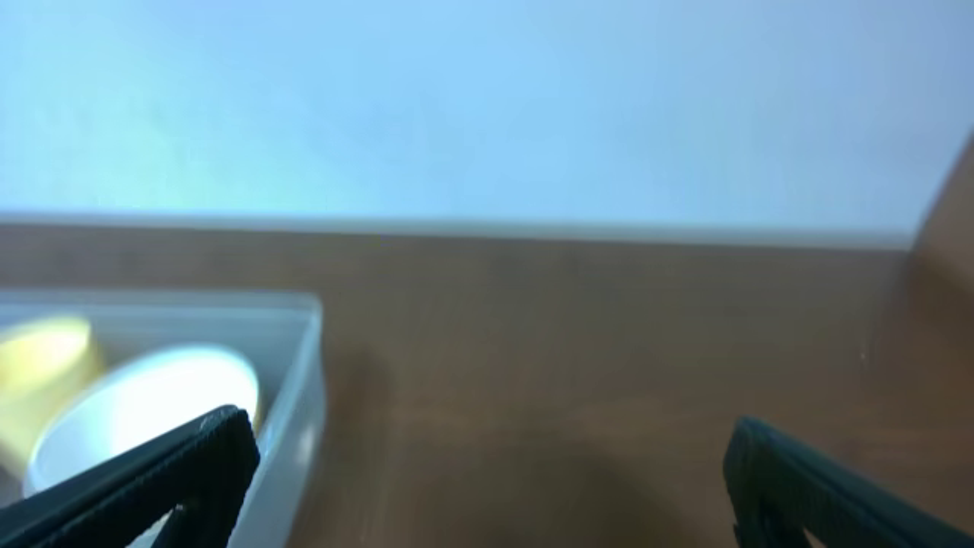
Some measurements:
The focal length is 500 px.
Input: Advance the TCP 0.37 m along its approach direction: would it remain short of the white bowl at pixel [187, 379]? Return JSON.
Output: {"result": false}
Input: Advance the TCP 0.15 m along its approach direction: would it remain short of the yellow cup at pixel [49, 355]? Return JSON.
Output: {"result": true}
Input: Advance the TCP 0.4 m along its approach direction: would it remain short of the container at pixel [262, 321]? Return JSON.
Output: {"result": false}
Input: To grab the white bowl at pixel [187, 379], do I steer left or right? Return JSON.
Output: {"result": "left"}
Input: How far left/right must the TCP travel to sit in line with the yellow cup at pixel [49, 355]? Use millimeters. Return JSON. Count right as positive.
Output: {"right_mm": -300}
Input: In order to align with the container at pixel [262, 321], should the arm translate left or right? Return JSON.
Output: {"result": "left"}
